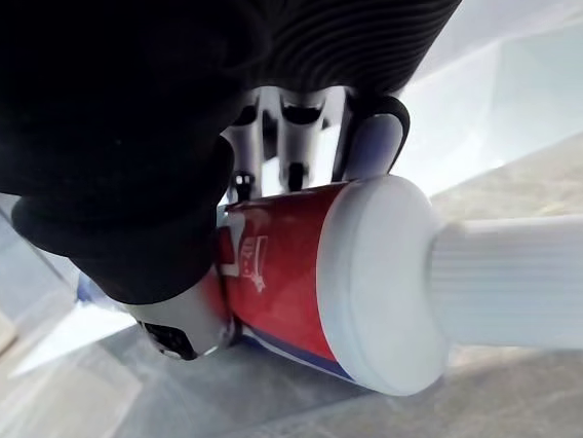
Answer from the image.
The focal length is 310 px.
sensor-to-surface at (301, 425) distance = 10.0 cm
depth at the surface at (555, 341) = 6.1 cm
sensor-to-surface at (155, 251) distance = 6.8 cm
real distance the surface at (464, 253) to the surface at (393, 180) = 2.4 cm
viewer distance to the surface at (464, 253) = 7.1 cm
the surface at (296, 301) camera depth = 7.4 cm
